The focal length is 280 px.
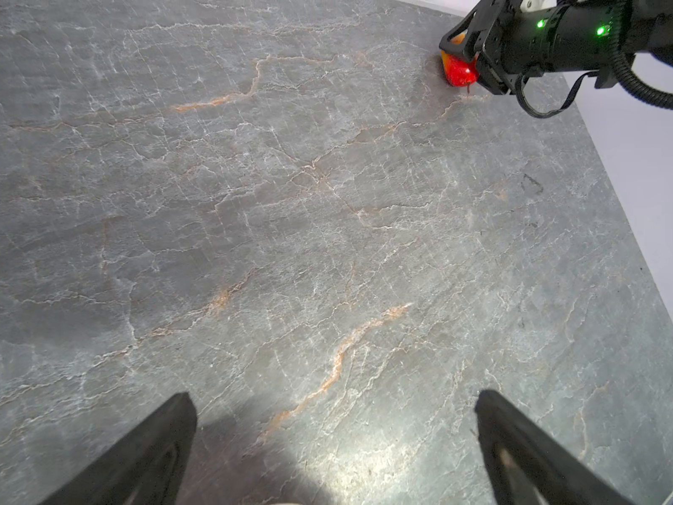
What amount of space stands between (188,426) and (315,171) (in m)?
0.240

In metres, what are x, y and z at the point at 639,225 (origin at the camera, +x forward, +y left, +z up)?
(0.513, -0.530, 0.044)

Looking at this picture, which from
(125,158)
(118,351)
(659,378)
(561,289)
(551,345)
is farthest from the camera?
(659,378)

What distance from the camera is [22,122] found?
206 millimetres

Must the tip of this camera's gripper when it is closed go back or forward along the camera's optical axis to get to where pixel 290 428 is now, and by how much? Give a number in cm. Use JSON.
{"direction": "forward", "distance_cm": 13.1}

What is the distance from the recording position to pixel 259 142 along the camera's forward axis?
0.278 metres

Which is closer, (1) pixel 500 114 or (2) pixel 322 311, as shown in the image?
(2) pixel 322 311

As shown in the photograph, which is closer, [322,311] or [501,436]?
[501,436]

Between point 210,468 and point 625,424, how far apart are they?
0.499 meters

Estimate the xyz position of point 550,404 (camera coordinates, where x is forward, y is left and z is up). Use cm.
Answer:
(33.8, -24.7, -16.3)

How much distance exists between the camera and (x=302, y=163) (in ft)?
0.950

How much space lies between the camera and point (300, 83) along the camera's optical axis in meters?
0.314

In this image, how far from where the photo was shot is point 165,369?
0.204 metres

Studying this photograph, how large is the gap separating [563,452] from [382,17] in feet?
1.584

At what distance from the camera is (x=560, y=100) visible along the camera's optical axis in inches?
21.23

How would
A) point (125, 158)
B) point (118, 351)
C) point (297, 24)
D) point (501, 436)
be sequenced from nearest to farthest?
1. point (501, 436)
2. point (118, 351)
3. point (125, 158)
4. point (297, 24)

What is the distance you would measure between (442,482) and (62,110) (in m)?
0.437

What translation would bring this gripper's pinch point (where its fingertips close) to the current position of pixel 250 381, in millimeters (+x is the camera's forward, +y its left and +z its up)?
(128, 64, -45)

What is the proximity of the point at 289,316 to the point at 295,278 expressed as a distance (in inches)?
1.24

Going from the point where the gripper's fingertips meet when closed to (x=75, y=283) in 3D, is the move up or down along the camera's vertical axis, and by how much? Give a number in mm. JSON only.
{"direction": "up", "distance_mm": 29}

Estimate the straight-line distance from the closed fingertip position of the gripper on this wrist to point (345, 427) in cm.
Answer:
17.2

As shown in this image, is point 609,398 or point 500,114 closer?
point 609,398

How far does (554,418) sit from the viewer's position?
0.335 m

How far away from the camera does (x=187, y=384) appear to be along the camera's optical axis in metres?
0.207

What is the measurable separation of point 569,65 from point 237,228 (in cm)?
35.5

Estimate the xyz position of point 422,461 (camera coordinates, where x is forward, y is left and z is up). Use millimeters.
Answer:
(261, -77, -175)

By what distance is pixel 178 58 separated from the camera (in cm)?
26.6
